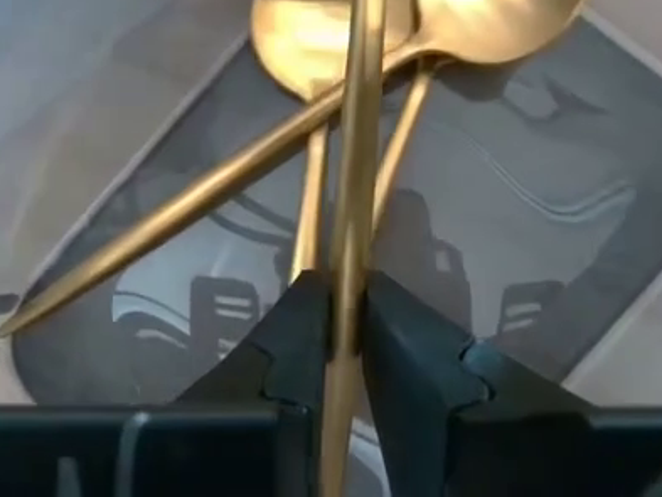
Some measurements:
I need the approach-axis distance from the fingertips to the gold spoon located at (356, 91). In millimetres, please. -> The gold spoon located at (356, 91): 20 millimetres.
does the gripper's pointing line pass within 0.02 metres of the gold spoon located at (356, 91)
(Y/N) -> N
